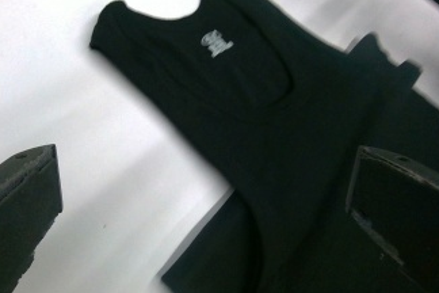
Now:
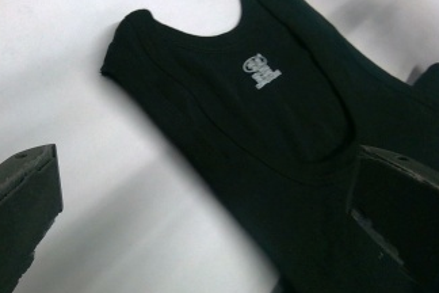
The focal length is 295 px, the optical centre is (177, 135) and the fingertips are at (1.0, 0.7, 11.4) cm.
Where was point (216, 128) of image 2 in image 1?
[179, 85]
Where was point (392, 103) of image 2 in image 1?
[327, 64]
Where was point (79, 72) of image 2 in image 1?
[73, 48]
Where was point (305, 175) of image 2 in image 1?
[251, 117]
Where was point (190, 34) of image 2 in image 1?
[157, 18]
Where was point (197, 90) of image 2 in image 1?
[164, 58]
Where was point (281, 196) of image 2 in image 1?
[231, 131]
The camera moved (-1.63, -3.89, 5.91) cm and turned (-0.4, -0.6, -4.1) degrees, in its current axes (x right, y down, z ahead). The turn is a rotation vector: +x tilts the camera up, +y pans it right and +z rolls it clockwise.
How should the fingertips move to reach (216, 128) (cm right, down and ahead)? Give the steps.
In image 1: (179, 85)
Lens distortion: small
With the camera's turn undone = (179, 85) rotated by (0.4, 0.6, 4.1) degrees = (186, 83)
Disparity in y = 83 - 128 = -45 px
Pixels from centre = 83 - 135 = -52 px
Depth = (focal length * move down - pixels from centre * move ahead) / disparity = (295 * (-3.89) - (-52) * 5.91) / (-45) = (-1147.55 - (-307.32)) / (-45) = -840.23 / (-45) = 18.7 cm
Right of the camera = (x - centre x) * depth / focal length = (216 - 177) * 18.7 / 295 = 2.5 cm
Down from the camera = (y - centre y) * depth / focal length = (128 - 135) * 18.7 / 295 = -0.4 cm
From the fingertips = (right, down, depth) - fingertips = (2.5, -0.4, 18.7) - (1.0, 0.7, 11.4) = (1.5, -1.1, 7.3) cm
Between the fingers? no
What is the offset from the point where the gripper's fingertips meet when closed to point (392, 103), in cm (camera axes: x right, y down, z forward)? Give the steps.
In image 1: (327, 64)
Lens distortion: small
With the camera's turn undone = (327, 64) rotated by (0.4, 0.6, 4.1) degrees = (336, 73)
Disparity in x = 336 - 392 = -56 px
Pixels from centre = 336 - 177 = 159 px
Depth = (focal length * move right - pixels from centre * move ahead) / disparity = (295 * (-1.63) - 159 * 5.91) / (-56) = (-480.85 - 939.69) / (-56) = -1420.54 / (-56) = 25.4 cm
Right of the camera: about 18.7 cm
Down from the camera: about -2.8 cm
From the fingertips = (right, down, depth) - fingertips = (18.7, -2.8, 25.4) - (1.0, 0.7, 11.4) = (17.7, -3.5, 14.0) cm
Between the fingers? no
